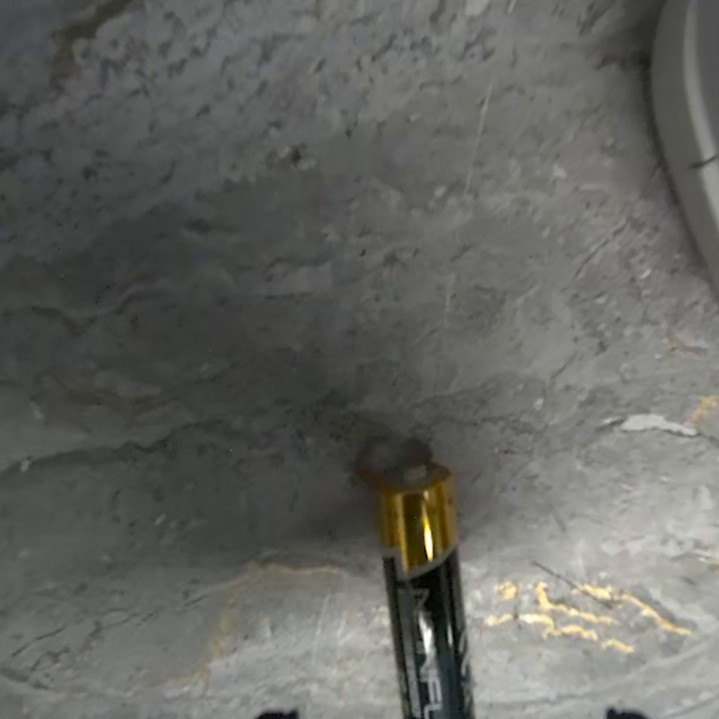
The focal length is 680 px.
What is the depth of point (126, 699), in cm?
13.6
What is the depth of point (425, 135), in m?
0.12
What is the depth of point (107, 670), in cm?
13.5
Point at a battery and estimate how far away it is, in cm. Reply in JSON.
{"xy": [413, 484], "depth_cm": 12.1}
